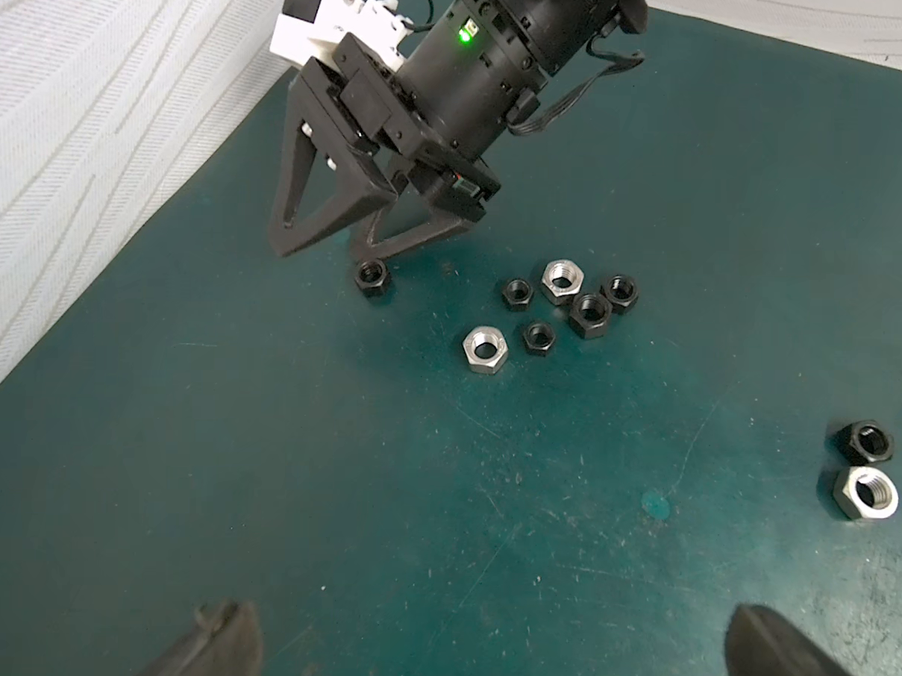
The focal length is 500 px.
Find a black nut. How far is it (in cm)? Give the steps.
Position in the image: (865, 443)
Edge pixels: (840, 445), (893, 440)
Size in pixels = √((893 − 840)² + (445 − 440)²) = 53 px
Real size ≈ 2.9 cm
Distance = focal length × real size / size in pixels = 500 × 2.9 / 53 = 27.4 cm
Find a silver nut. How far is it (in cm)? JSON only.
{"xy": [562, 278], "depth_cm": 31.4}
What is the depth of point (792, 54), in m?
0.39
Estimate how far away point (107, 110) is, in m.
0.32
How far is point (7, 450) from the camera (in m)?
0.29
